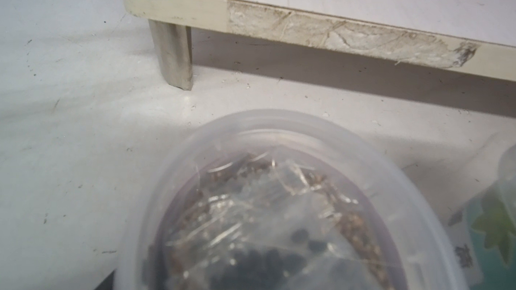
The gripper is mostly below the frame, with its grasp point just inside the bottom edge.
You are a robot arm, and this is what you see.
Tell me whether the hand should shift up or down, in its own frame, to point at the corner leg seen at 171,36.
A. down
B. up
B. up
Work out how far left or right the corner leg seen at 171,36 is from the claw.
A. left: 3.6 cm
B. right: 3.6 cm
A. left: 3.6 cm
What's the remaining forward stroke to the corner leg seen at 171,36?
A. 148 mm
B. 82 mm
B. 82 mm
